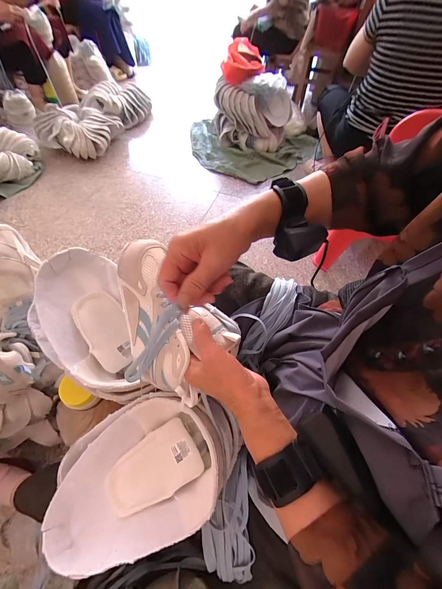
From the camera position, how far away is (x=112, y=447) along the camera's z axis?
0.346 metres

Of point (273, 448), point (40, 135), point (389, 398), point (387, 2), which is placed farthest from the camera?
point (40, 135)

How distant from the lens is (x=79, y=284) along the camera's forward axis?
385 mm

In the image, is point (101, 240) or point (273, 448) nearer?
point (273, 448)

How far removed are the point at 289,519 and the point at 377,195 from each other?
1.113ft

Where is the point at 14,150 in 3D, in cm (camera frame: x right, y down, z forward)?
(-108.4, -75.5, 133.0)

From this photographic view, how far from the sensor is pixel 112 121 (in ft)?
5.058

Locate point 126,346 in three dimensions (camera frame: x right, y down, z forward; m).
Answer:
(-0.146, 0.080, 0.392)

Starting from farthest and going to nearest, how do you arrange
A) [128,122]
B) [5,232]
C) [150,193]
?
[128,122]
[150,193]
[5,232]

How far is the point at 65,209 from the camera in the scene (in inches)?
47.71

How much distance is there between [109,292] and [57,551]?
319 millimetres

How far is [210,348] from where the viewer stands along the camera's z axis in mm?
274

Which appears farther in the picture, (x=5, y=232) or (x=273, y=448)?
(x=5, y=232)

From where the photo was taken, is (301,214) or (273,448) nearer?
(273,448)

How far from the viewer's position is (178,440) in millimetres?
362

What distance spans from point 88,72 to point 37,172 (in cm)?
139.0

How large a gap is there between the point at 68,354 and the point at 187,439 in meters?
0.203

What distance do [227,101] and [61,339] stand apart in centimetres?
160.4

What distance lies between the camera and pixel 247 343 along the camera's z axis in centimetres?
43.6

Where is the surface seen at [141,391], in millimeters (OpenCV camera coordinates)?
(-115, 141, 366)

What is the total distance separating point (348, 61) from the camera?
1029mm

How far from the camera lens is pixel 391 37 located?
0.873 m

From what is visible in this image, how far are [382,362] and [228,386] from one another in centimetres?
14.8
